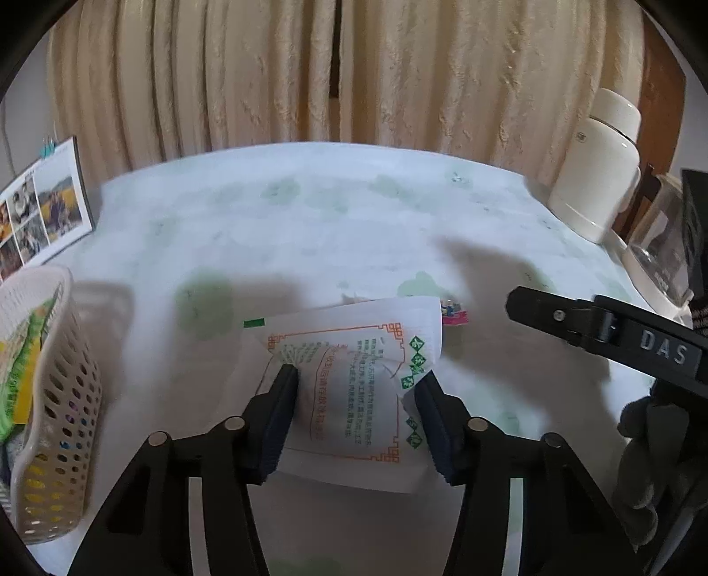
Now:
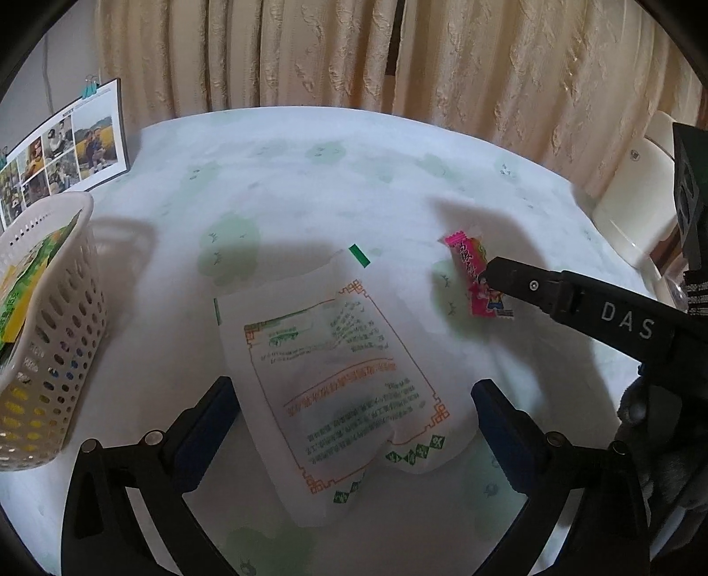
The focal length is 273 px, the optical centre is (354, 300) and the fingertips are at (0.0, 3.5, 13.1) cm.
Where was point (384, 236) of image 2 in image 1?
[348, 267]
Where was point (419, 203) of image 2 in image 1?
[377, 228]
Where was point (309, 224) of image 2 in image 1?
[276, 267]
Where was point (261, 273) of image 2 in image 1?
[239, 323]
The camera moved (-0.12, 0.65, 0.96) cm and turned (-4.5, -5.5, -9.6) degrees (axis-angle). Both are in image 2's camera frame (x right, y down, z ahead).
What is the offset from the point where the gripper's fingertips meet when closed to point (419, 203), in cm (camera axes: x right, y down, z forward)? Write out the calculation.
Same point in image 1: (377, 228)
Lens distortion: small
Without the rotation = (377, 228) rotated by (4.5, 5.5, 9.6) degrees = (419, 211)
Shift in y = 211 - 203 = 8 px, too small to triangulate
Estimated depth: about 21.8 cm
Right of the camera: about 5.6 cm
Down from the camera: about -8.3 cm
From the fingertips = (right, down, depth) - fingertips = (5.6, -8.3, 21.8) - (0.0, 3.5, 13.1) = (5.6, -11.8, 8.7) cm
Between the fingers? no
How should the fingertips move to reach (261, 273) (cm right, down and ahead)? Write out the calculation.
Same point in image 1: (239, 323)
Lens distortion: small
Without the rotation = (239, 323) rotated by (4.5, 5.5, 9.6) degrees = (268, 285)
Shift in y = 285 - 273 = 12 px
Pixels from centre = 285 - 300 = -15 px
Depth = (focal length * move down - pixels from centre * move ahead) / shift = (273 * 0.65 - (-15) * 0.96) / 12 = (177.45 - (-14.4)) / 12 = 191.85 / 12 = 16.0 cm
Right of the camera: about -5.6 cm
Down from the camera: about -1.6 cm
From the fingertips = (right, down, depth) - fingertips = (-5.6, -1.6, 16.0) - (0.0, 3.5, 13.1) = (-5.6, -5.1, 2.9) cm
Between the fingers? no
